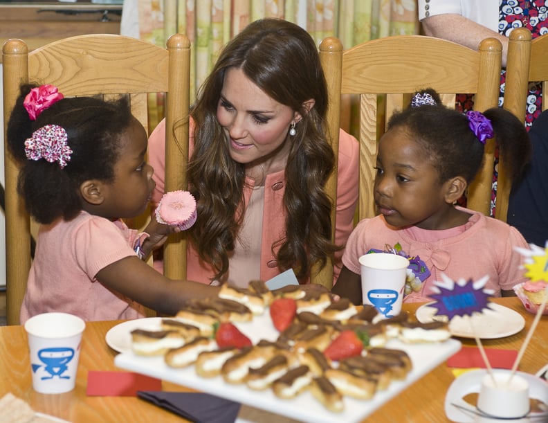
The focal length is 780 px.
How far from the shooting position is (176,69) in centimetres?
190

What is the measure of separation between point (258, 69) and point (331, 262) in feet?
1.88

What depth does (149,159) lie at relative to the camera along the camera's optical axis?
6.89 ft

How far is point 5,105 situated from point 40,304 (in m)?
0.48

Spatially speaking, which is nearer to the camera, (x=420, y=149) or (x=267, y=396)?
(x=267, y=396)

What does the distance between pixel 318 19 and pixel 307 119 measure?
3.53 feet

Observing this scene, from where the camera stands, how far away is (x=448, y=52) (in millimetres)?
2023

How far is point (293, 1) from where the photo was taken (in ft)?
9.56

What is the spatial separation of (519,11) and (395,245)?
109 centimetres

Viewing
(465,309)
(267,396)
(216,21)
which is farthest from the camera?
(216,21)

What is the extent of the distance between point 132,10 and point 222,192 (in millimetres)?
1047

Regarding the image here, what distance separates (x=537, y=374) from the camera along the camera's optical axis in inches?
45.6

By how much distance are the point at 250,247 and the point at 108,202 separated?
0.60 m

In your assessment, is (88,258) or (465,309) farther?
(88,258)

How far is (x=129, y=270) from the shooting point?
58.9 inches

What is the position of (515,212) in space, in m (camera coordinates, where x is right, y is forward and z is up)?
(0.67, 2.16, 0.00)

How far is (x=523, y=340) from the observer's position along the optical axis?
1.36m

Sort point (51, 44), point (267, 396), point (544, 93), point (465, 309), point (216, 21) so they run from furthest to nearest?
point (216, 21) → point (544, 93) → point (51, 44) → point (465, 309) → point (267, 396)

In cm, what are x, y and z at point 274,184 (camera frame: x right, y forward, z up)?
(0, 212, 7)

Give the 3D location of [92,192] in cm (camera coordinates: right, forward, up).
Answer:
(-38, 163, 4)

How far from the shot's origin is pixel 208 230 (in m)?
2.05

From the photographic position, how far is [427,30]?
2.49 meters
